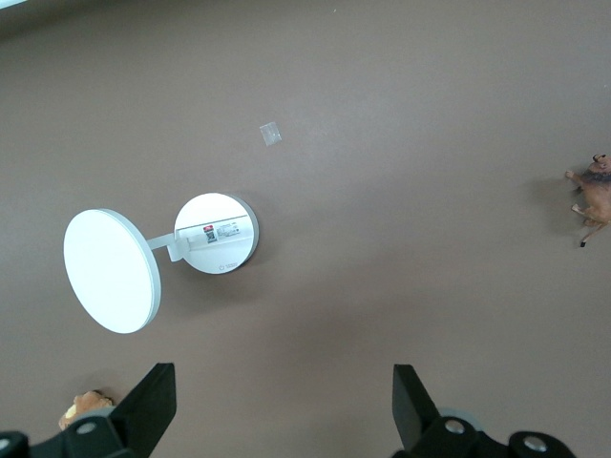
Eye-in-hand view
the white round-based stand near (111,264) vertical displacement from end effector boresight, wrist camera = Up by 2 cm
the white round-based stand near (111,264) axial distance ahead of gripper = 16 cm
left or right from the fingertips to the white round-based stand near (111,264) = Left
